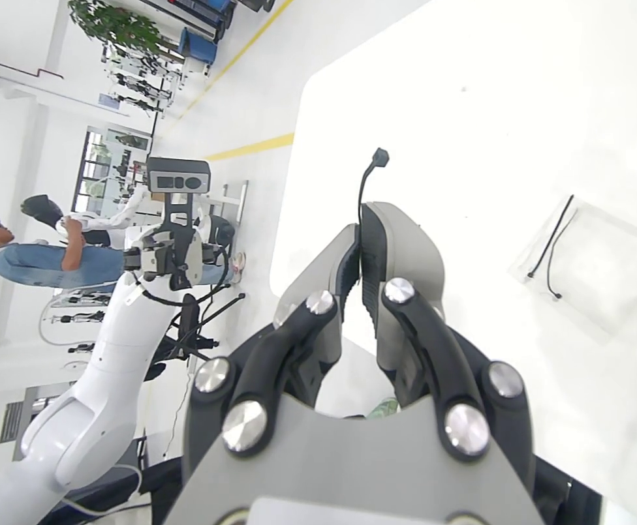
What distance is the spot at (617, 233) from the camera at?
approximately 0.22 m
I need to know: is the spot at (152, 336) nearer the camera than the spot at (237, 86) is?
yes
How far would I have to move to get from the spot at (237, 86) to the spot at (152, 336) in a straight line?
approximately 4.04 m
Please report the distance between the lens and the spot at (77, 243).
approximately 2.36 m
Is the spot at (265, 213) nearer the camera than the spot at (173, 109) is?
yes
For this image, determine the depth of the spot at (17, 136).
approximately 5.56 m
